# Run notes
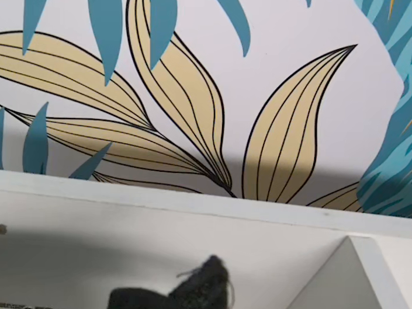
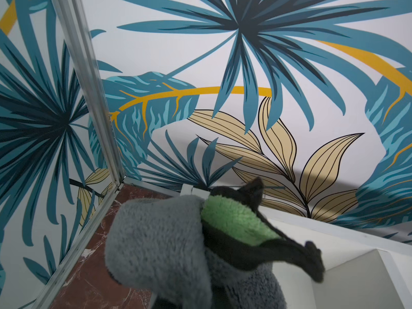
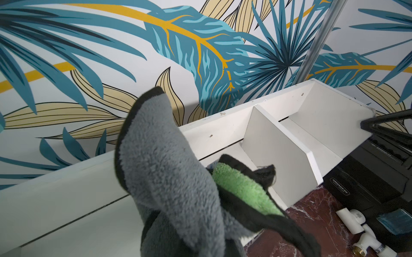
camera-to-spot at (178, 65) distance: 0.393 metres
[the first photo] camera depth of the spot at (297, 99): 0.450 metres
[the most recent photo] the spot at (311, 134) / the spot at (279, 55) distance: 0.341 metres
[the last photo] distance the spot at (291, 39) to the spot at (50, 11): 0.664 metres
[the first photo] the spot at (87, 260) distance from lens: 0.176 metres
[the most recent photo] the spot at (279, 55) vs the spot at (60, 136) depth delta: 0.210 metres
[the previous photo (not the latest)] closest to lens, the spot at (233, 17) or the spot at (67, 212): the spot at (233, 17)
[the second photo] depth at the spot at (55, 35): 0.284 metres
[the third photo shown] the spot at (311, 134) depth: 0.371 metres
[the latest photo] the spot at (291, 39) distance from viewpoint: 0.540 metres
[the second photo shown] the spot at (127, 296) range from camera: 0.384 metres
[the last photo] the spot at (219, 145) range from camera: 0.274 metres
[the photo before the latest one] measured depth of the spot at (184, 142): 0.459 metres
